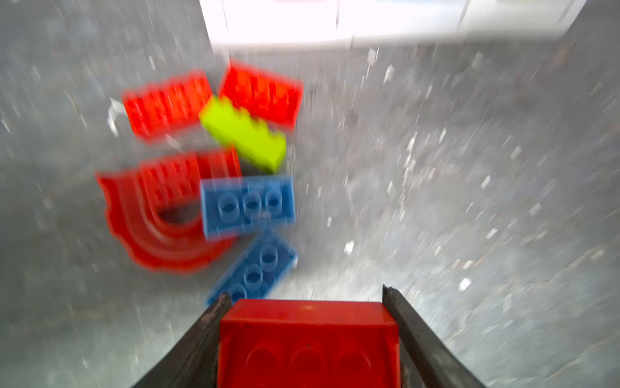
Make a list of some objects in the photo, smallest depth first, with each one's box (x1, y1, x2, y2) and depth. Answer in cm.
- blue toy brick: [201, 176, 295, 239]; 15.2 cm
- red curved toy piece: [96, 149, 241, 272]; 15.9 cm
- blue toy brick: [207, 230, 298, 305]; 15.9 cm
- lime green toy brick: [199, 96, 286, 172]; 16.2 cm
- white plastic box: [200, 0, 586, 51]; 16.8 cm

